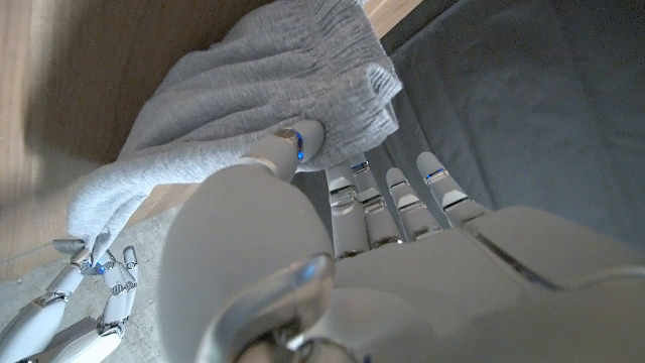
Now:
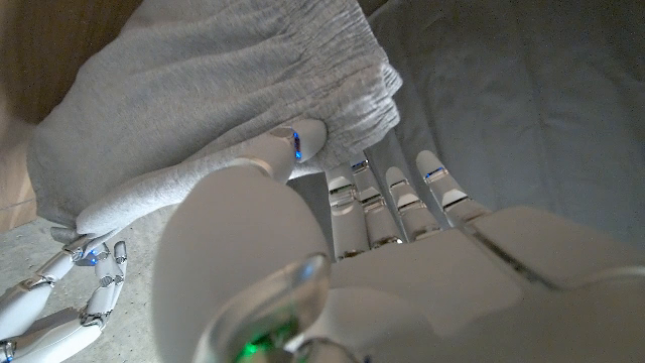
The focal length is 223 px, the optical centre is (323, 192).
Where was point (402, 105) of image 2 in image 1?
[439, 125]
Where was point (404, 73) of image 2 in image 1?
[442, 95]
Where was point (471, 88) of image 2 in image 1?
[517, 108]
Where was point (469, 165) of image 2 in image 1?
[518, 188]
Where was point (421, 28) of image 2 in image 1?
[460, 53]
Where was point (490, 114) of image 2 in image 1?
[540, 134]
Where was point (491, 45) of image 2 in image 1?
[538, 65]
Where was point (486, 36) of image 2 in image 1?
[532, 56]
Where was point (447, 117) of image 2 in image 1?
[491, 139]
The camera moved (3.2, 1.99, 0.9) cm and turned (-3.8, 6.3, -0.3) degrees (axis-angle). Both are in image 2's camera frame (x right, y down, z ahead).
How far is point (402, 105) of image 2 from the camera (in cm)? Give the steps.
In image 1: (439, 125)
Lens distortion: small, but non-square pixels can throw off triangulation
Estimated depth ≈ 60.0 cm
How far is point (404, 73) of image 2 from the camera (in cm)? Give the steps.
In image 1: (442, 95)
Lens distortion: small, but non-square pixels can throw off triangulation
Estimated depth ≈ 57.3 cm
